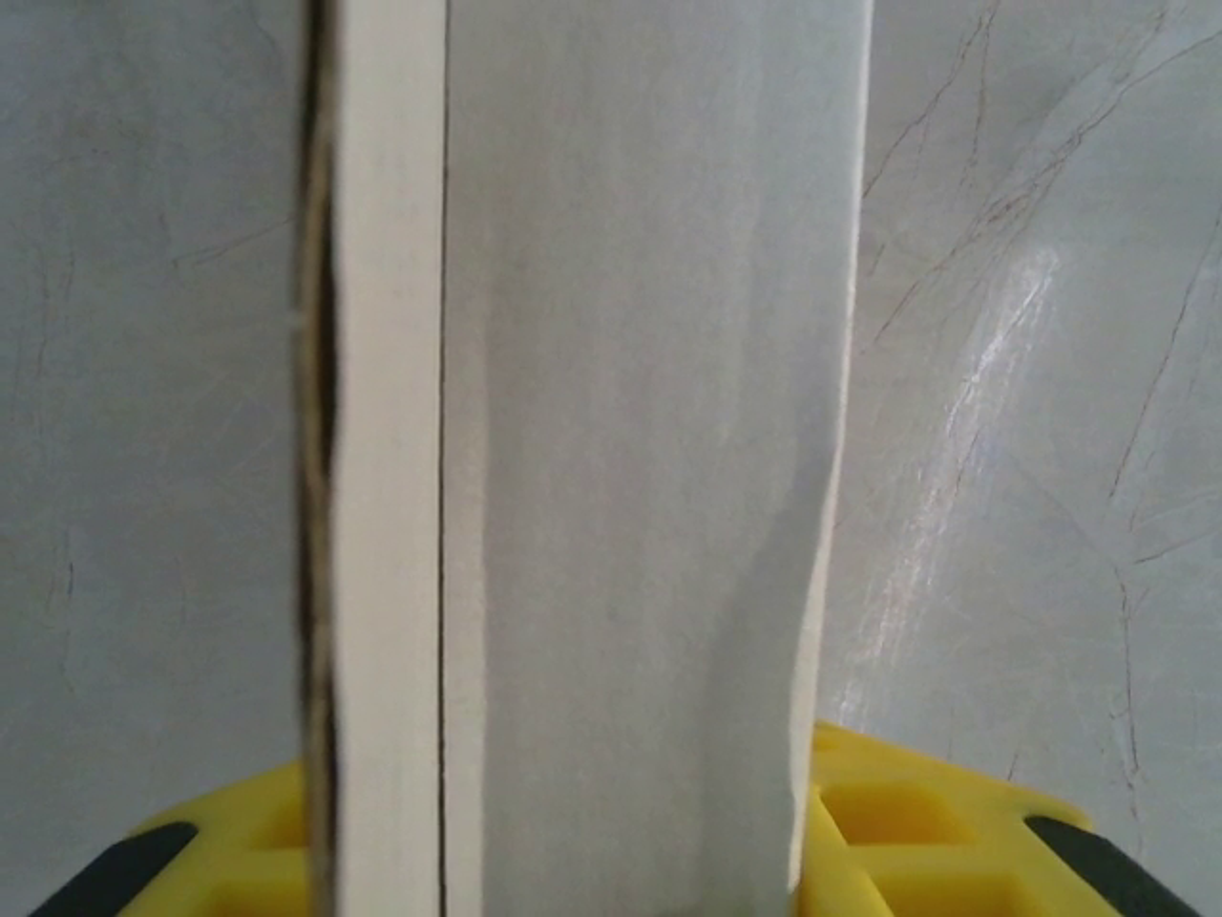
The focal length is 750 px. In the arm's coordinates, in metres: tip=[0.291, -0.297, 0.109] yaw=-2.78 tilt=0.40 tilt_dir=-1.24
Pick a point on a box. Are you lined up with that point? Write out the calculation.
Box: at (631, 383)
Going straight down, the gripper lands at: (606, 744)
Offset right in the image: about 0.001 m
Offset up in the image: about 0.043 m
Image right, in the arm's axes = (cos(yaw), sin(yaw)) = (cos(-2.78), sin(-2.78)) = (-0.935, -0.354)
Image up, in the arm's axes = (-sin(yaw), cos(yaw)) = (0.354, -0.935)
Move = offset right * image right + offset up * image up = 0.001 * (-0.935, -0.354) + 0.043 * (0.354, -0.935) = (0.014, -0.041) m
Target = tip + move = (0.291, -0.297) + (0.014, -0.041) = (0.305, -0.338) m
Length of the move = sqrt(0.014^2 + (-0.041)^2) = 0.043 m
Lined up (within 0.02 m)? 0.043 >= 0.02, so no
